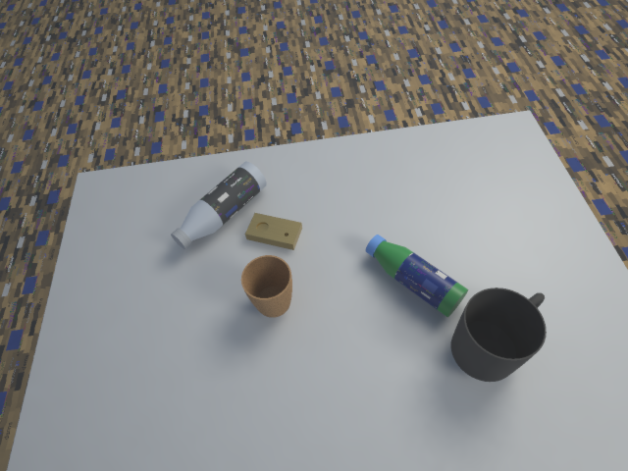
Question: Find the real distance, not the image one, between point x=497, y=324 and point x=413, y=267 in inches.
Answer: About 5 inches.

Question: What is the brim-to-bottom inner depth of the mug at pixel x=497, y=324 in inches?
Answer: About 3 inches.

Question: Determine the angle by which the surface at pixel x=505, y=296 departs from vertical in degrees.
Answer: About 1 deg.

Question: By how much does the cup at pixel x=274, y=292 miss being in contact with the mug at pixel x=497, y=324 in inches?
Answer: About 8 inches.

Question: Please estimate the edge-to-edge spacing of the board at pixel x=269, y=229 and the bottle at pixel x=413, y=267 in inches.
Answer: About 4 inches.

